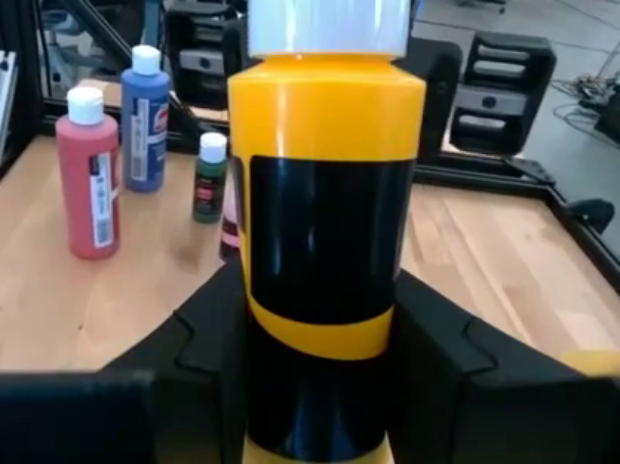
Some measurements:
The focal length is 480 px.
Work out how far the yellow paint bottle at pixel column 325, row 105 is from the tall pink bottle at pixel column 88, row 135. I need it in mm. A rough figure will do.

About 358 millimetres.

To grasp the tall pink bottle at pixel column 88, row 135, what opening width is needed? I need it in mm. A rough figure will do.

About 46 millimetres.

depth from camera for the tall pink bottle at pixel column 88, row 135
I need it in mm. A rough figure will do.

About 390 millimetres.

